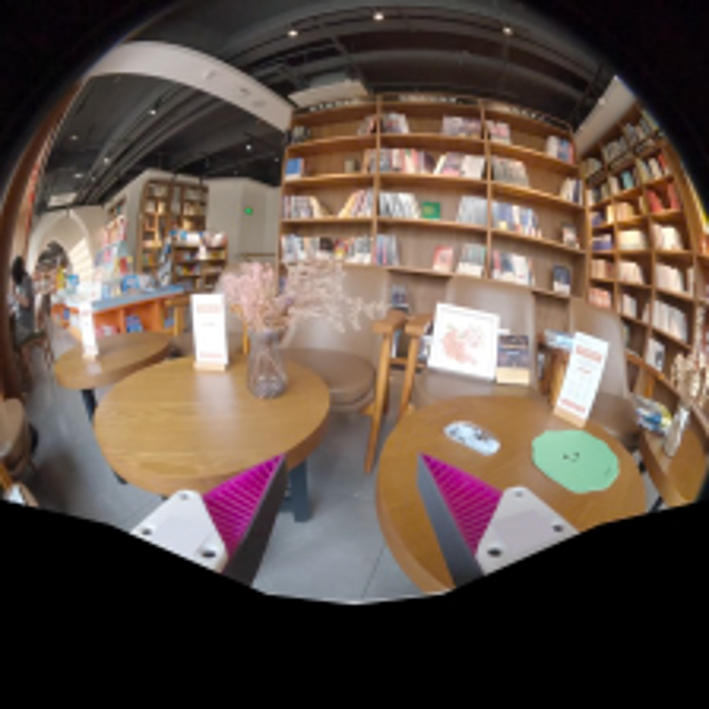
Question: In terms of depth, which comes first from the camera: the low blue-fronted display at (121,314) or the white upright card at (210,330)?
Answer: The white upright card is closer.

Question: Tell me how far into the scene the grey floor at (333,545) sits, measured from the camera.
Answer: It's about 28.9 inches away.

Question: Which is the closer of the two, the white sign card at (463,343) or the green round mat at (574,460)?
Answer: Should be the green round mat.

Question: Give an estimate of the distance between point (371,470) and the white sign card at (463,343).
Answer: roughly 26.3 inches

Question: Give me the range from the camera to point (432,144).
Answer: The depth is 66.1 inches.

Question: How much distance lies between the white upright card at (210,330) and the green round mat at (574,460), point to point?
Answer: That's roughly 37.2 inches.

